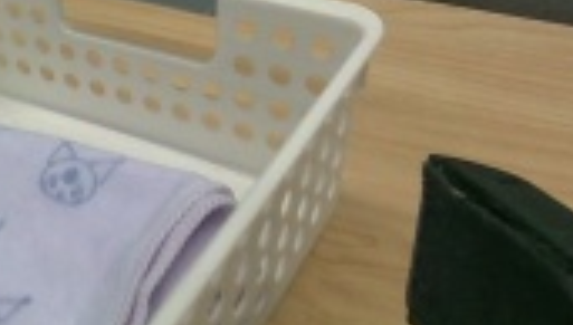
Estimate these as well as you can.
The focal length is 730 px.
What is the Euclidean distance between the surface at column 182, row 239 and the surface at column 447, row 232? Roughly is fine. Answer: about 6 inches
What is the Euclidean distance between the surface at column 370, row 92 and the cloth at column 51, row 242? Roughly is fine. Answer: about 7 inches
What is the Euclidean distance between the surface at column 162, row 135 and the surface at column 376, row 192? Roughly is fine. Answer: about 4 inches
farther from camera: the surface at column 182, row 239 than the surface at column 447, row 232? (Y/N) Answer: Y
